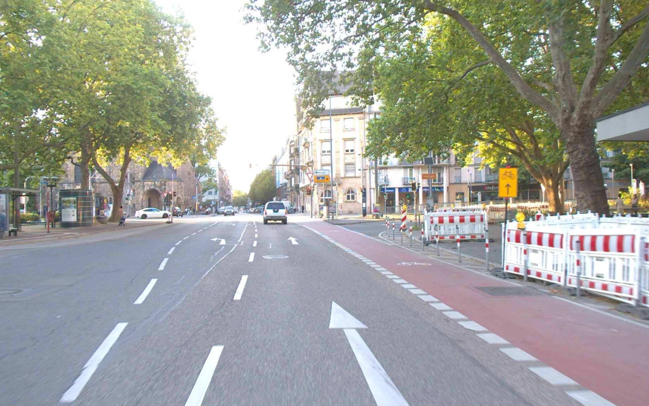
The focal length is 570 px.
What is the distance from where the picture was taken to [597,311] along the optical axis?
8.12 meters

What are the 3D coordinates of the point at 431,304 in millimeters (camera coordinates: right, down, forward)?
(1633, 1492, 8706)

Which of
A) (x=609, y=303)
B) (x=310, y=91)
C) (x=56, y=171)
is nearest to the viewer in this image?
(x=609, y=303)

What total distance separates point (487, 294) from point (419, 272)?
3.03 meters

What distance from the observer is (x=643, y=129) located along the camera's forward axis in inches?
527

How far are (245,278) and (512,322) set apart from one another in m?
5.83

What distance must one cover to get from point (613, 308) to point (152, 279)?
324 inches

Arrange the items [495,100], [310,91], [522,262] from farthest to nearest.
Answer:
[495,100] → [310,91] → [522,262]

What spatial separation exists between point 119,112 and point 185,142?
19763mm

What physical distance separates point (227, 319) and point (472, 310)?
3.50m

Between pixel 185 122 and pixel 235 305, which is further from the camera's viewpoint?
pixel 185 122

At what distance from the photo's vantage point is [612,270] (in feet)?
29.7

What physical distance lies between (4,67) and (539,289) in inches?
1112

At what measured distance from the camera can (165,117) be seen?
45022mm

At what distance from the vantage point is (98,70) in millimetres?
34344

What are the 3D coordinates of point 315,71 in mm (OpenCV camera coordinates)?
(-339, -4780, 21551)

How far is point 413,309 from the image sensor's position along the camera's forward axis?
8.30 meters

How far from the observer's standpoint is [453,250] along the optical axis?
60.6 feet

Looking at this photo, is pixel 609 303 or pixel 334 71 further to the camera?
pixel 334 71

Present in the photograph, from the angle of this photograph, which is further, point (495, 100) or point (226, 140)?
point (226, 140)

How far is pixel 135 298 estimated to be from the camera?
9.18m

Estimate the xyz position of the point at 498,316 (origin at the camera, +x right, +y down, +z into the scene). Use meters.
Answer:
(2.38, 1.48, 7.75)

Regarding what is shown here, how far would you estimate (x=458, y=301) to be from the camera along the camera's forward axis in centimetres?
890
